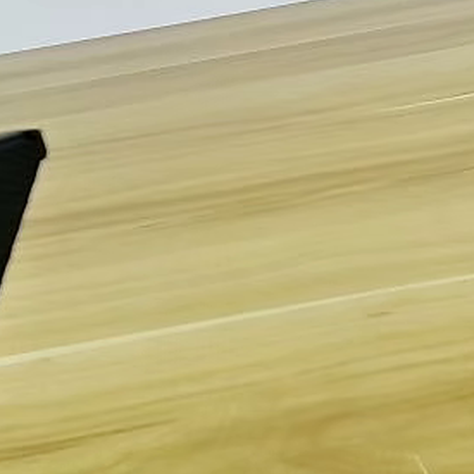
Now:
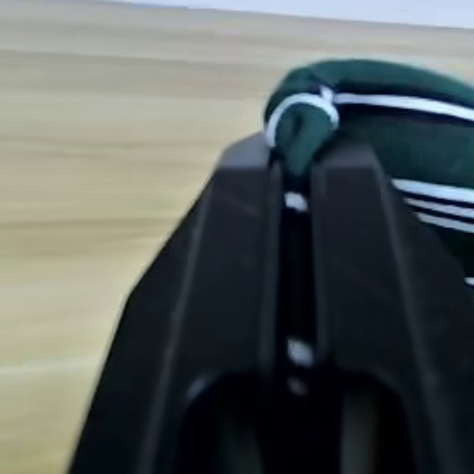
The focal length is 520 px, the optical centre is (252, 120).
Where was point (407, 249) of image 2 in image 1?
on the gripper
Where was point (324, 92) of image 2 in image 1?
moved
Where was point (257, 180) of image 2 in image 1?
on the gripper
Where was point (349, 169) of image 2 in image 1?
on the gripper
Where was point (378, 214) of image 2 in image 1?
on the gripper
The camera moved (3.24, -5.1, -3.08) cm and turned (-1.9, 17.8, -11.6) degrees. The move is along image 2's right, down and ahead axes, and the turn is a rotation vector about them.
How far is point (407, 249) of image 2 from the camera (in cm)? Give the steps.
Match in image 1: it moves with the camera, so can't triangulate
Depth by eye ≈ 6.5 cm
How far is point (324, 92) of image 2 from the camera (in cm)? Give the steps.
Match in image 1: it moved, so can't triangulate
Depth by eye ≈ 8.6 cm
